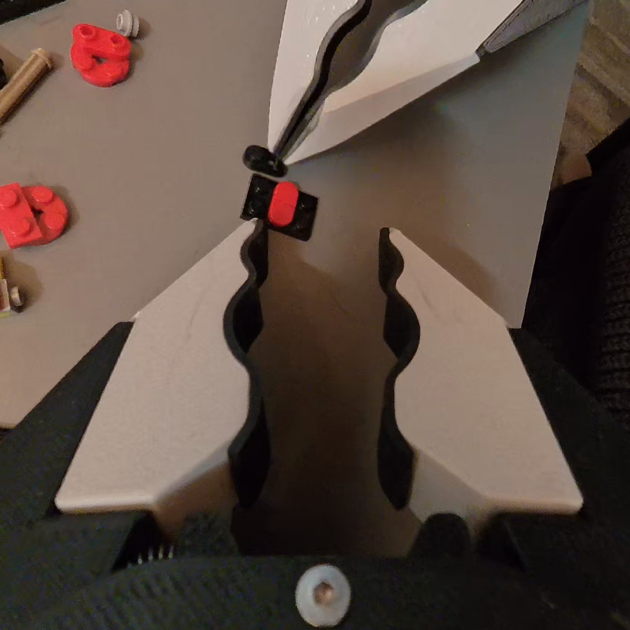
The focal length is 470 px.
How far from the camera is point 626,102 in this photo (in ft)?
5.009

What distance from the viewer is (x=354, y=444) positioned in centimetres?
15.5

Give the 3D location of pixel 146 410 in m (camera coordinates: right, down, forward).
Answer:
(-0.027, 0.015, 0.079)

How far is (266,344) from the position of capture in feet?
0.489

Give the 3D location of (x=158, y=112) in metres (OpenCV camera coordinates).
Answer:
(-0.050, -0.066, 0.147)

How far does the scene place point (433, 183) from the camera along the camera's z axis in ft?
0.614

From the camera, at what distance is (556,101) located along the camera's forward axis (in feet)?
0.748

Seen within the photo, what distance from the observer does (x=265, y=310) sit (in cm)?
15.1

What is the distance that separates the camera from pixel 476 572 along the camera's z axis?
54 millimetres

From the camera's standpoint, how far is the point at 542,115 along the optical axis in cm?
22.2

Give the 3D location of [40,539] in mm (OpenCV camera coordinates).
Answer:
(-34, 28, 63)

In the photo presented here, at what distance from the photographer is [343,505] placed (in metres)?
0.151
